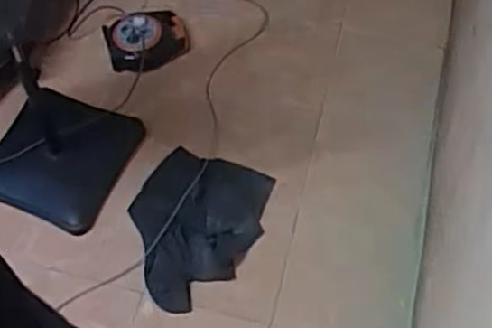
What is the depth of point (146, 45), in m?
1.897
